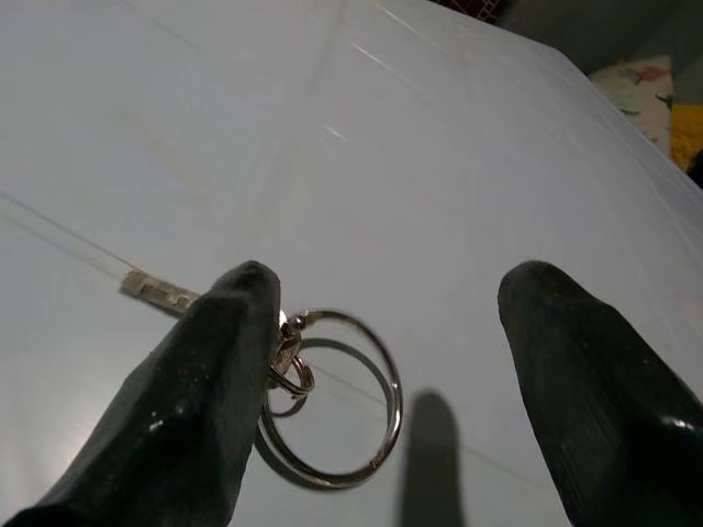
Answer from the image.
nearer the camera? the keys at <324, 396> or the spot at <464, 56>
the keys at <324, 396>
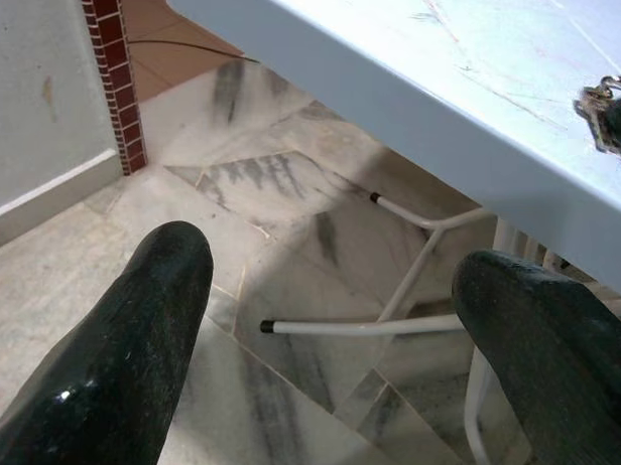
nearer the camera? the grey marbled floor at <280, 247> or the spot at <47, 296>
the spot at <47, 296>
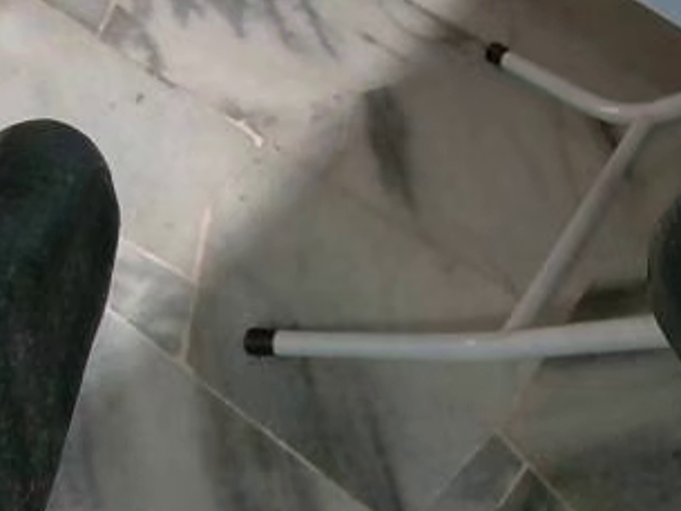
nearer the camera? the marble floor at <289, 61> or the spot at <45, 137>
the spot at <45, 137>
